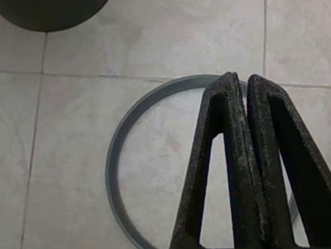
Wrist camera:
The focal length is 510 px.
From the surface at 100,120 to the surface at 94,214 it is 4.8 inches.
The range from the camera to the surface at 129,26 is 27.8 inches.
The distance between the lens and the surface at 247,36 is 27.1 inches.
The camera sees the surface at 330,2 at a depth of 27.0 inches.
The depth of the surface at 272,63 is 26.7 inches.
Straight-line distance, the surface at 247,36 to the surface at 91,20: 8.6 inches.
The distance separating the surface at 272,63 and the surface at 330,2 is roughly 4.8 inches.
